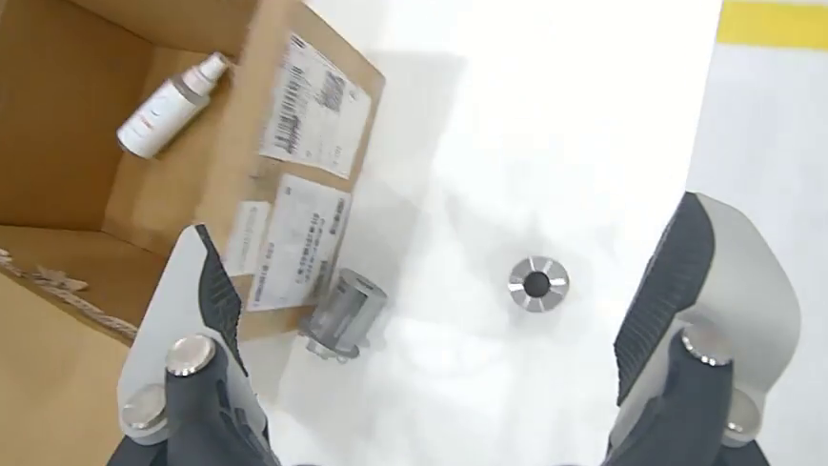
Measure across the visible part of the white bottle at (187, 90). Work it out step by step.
Actual size ≈ 13.4 cm
Edges: (127, 151), (223, 55)
Size in pixels = √((223 - 127)² + (151 - 55)²) = 136 px
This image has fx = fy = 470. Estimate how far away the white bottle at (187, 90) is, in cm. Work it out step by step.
Depth = focal length · actual size / size in pixels = 470 · 13.4 / 136 = 46.3 cm
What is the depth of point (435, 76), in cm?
41.5
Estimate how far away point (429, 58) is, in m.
0.42
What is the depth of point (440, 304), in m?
0.39
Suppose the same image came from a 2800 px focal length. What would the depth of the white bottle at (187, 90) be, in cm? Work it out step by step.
Depth = focal length · actual size / size in pixels = 2800 · 13.4 / 136 = 275.9 cm
